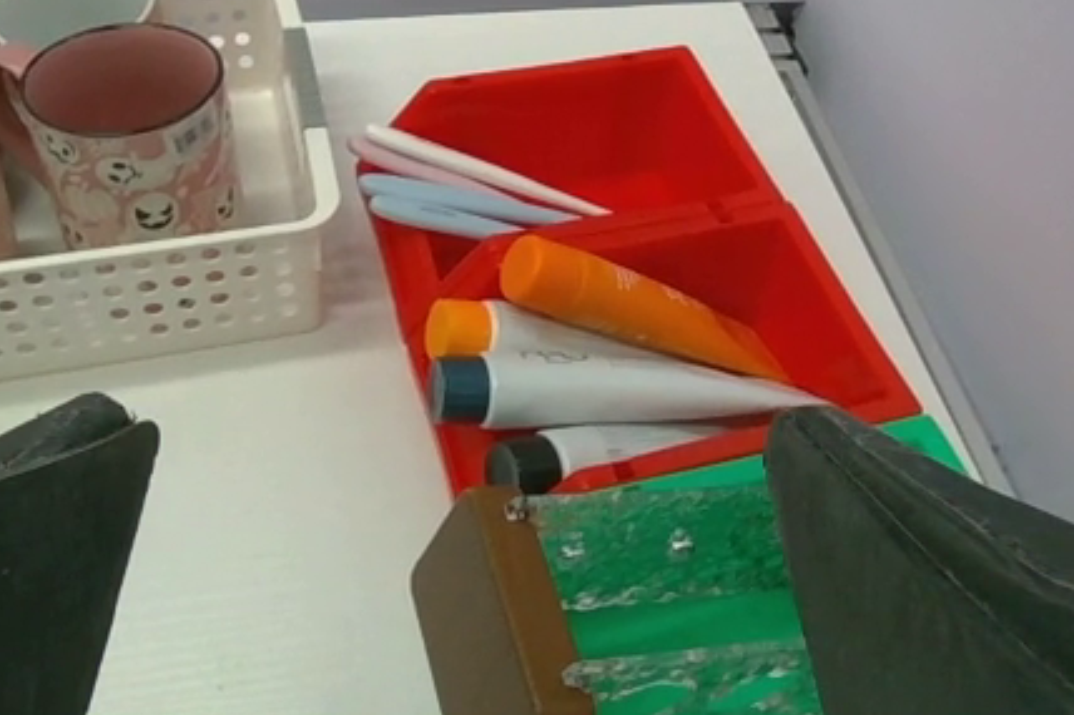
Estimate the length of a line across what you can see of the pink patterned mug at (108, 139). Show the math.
Real span ≈ 10.0 cm
Edges: (92, 29), (124, 242)
Span in the image = √((124 − 92)² + (242 − 29)²) = 215 px
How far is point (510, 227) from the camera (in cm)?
52.9
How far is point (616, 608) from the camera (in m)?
0.41
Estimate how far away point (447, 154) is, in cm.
54.5
